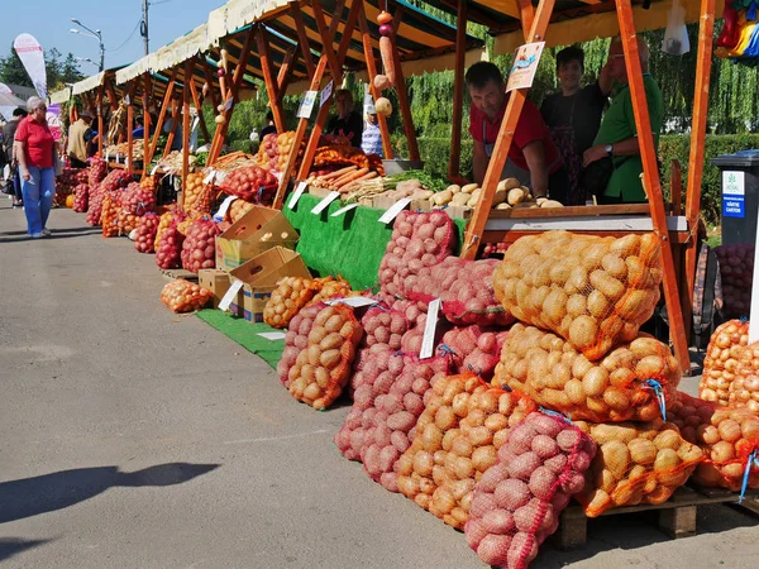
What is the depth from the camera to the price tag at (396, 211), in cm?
682.4
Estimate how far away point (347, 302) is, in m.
5.82
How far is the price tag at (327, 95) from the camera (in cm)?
958.6
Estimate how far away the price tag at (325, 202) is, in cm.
846.1
